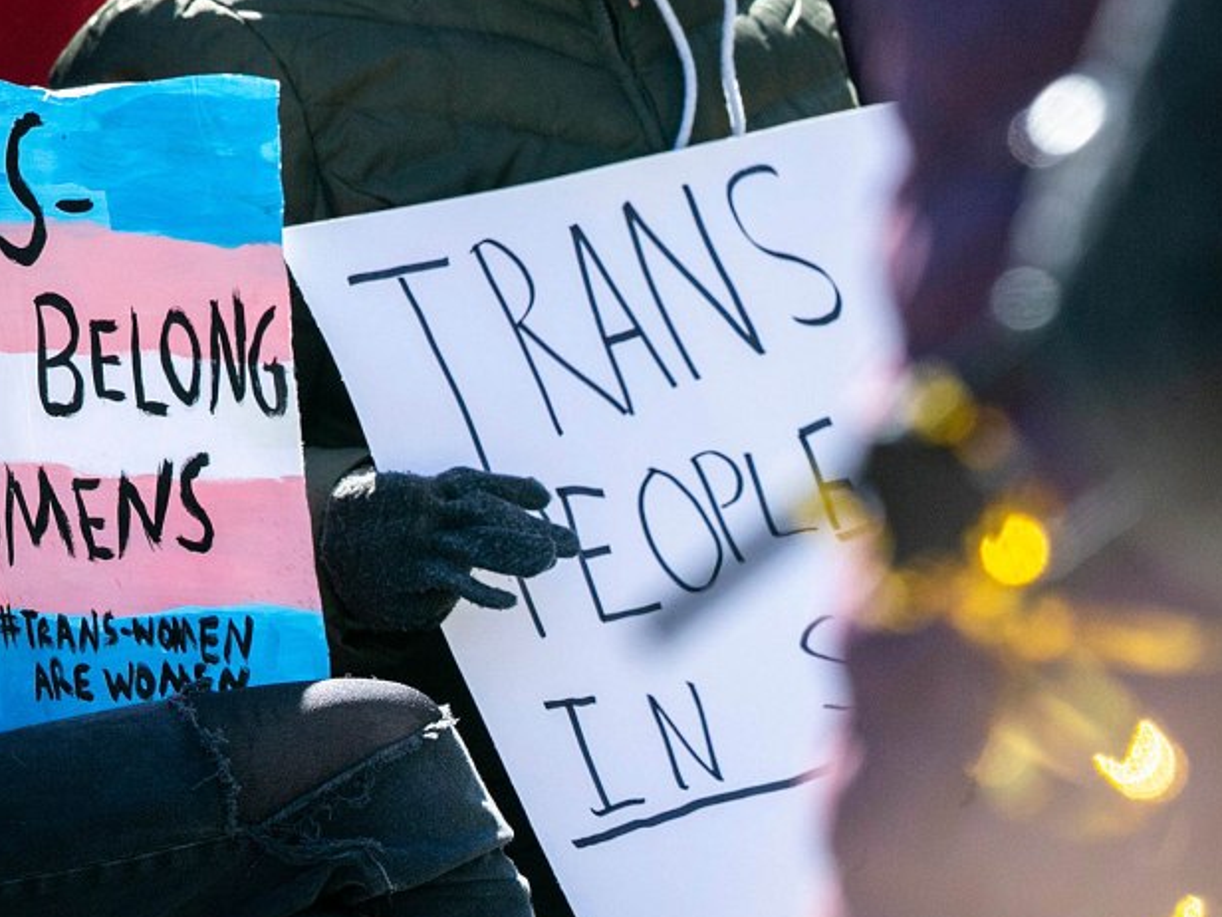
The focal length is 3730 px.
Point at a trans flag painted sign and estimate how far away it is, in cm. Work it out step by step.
Position in the image: (38, 403)
Endpoints: (12, 86), (62, 715)
Apparent size = √((62 - 12)² + (715 - 86)²) = 631 px
Physical size ≈ 37.6 cm
Depth = focal length · physical size / apparent size = 3730 · 37.6 / 631 = 222.3 cm
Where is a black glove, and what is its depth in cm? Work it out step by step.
Position in the image: (433, 540)
Endpoints: (320, 556), (576, 534)
Apparent size = √((576 - 320)² + (556 - 534)²) = 257 px
Physical size ≈ 16.3 cm
Depth = focal length · physical size / apparent size = 3730 · 16.3 / 257 = 236.6 cm
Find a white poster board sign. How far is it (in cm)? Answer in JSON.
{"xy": [675, 564], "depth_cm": 253.5}
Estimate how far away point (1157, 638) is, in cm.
125.4
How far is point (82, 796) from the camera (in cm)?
213.0
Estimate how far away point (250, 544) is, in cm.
225.0
